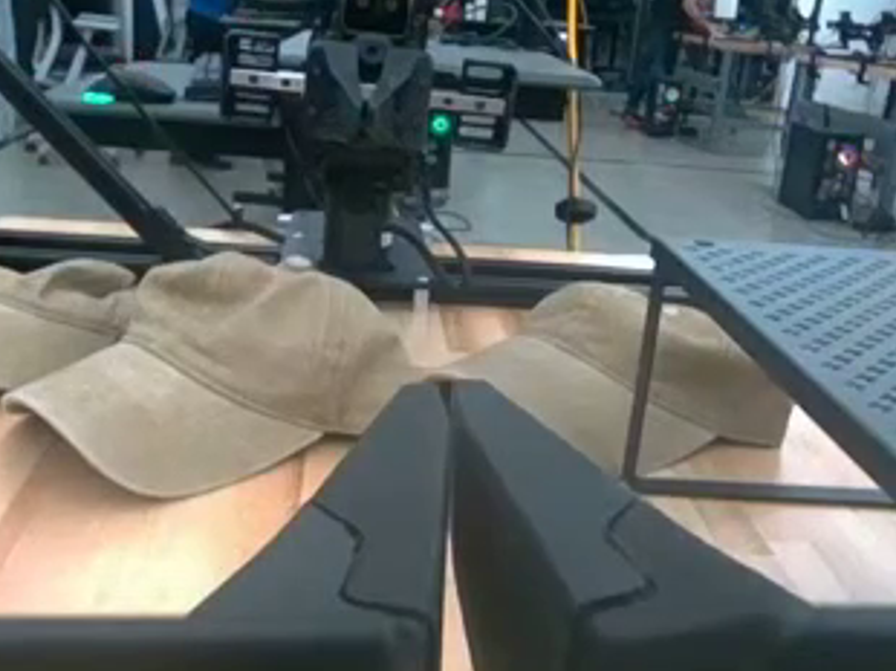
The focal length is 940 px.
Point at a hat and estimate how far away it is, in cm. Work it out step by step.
Location: (258, 360)
Edge pixels: (56, 429), (374, 305)
Span in the image = √((374 − 56)² + (429 − 305)²) = 341 px
True span ≈ 18.7 cm
Distance = focal length × true span ÷ span in the image = 940 × 18.7 ÷ 341 = 51.5 cm
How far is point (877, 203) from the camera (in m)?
4.276
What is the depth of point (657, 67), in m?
5.033
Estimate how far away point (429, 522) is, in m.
0.071
